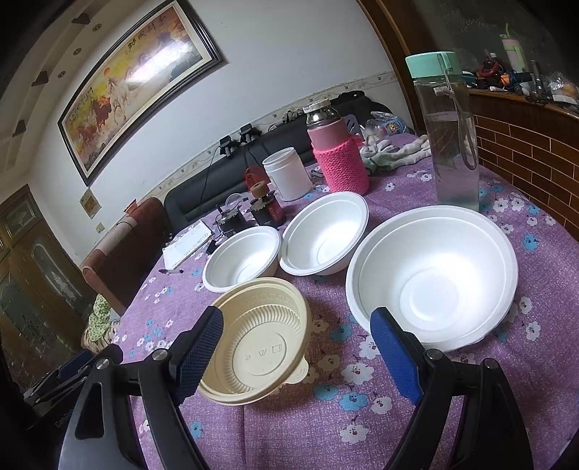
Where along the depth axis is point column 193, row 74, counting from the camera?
It's 115.5 cm away.
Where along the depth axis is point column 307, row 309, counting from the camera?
It's 18.6 cm away.
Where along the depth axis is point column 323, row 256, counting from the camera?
It's 30.2 cm away.
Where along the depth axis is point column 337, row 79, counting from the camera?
It's 127.2 cm away.
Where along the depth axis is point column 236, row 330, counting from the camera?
It's 25.4 cm away.
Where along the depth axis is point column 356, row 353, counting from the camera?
It's 18.0 cm away.
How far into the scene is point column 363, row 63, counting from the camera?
Somewhere near 118.5 cm.
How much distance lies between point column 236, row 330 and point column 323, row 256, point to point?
15.1 cm
